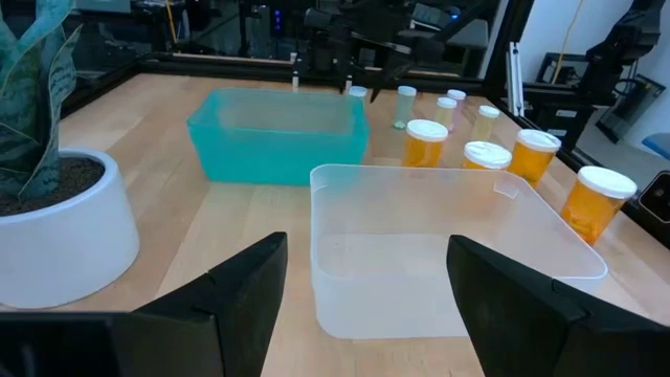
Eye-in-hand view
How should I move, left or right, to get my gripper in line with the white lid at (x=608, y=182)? right
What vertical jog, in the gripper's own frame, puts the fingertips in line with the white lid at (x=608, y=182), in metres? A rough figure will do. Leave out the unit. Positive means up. -0.04
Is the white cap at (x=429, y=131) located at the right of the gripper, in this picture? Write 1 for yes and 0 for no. 1
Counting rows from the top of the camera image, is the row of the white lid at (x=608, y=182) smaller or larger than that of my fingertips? smaller
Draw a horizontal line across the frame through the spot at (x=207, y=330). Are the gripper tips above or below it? above
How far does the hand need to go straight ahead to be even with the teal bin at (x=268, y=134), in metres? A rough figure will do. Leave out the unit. 0.25
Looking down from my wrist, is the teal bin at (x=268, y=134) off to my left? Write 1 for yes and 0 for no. 1
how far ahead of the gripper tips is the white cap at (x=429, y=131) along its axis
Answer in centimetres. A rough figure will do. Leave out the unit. 28
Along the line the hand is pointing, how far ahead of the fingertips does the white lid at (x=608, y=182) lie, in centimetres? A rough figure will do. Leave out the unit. 20
